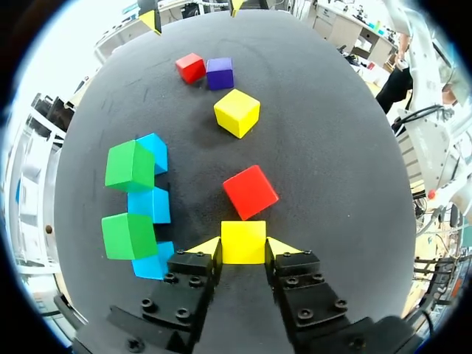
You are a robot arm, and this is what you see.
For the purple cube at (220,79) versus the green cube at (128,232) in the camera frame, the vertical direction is up.
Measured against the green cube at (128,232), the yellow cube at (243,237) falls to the right in the image.
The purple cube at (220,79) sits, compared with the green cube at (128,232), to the right in the photo.
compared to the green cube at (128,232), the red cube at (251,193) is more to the right in this shot.
